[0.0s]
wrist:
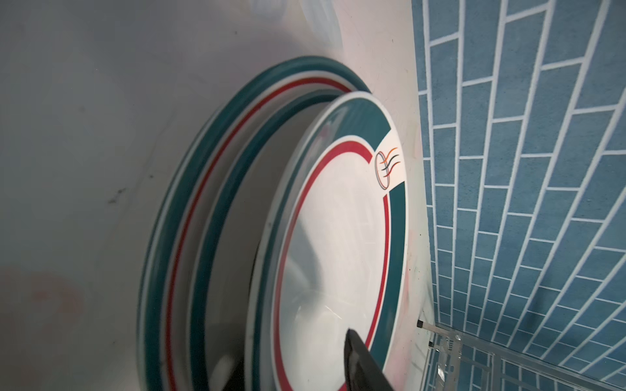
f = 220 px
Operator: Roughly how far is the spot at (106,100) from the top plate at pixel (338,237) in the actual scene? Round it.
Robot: 12 centimetres
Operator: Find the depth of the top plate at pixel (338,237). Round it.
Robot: 14 centimetres
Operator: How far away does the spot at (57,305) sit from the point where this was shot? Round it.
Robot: 6 centimetres
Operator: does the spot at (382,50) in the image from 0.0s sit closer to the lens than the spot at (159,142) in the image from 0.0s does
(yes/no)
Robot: no
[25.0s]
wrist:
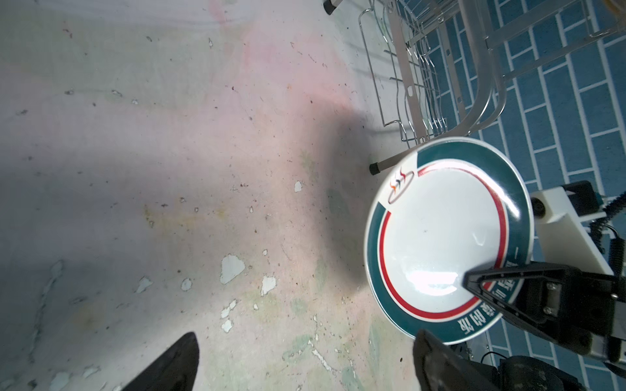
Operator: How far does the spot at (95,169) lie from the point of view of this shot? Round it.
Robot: 12 centimetres
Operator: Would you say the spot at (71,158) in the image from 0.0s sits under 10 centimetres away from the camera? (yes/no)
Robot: yes
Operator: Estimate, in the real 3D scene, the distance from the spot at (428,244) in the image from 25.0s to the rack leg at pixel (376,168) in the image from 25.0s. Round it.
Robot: 13 centimetres
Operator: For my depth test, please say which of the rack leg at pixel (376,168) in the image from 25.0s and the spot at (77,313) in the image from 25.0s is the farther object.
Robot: the rack leg at pixel (376,168) in the image from 25.0s
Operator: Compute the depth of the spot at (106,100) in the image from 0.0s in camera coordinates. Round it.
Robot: 7 centimetres
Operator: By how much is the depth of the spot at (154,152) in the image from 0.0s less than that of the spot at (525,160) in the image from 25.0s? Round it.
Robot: 44 centimetres
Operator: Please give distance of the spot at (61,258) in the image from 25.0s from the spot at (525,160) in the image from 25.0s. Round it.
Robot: 77 centimetres
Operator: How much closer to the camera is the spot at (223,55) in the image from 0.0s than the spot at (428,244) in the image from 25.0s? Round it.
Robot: 14 centimetres
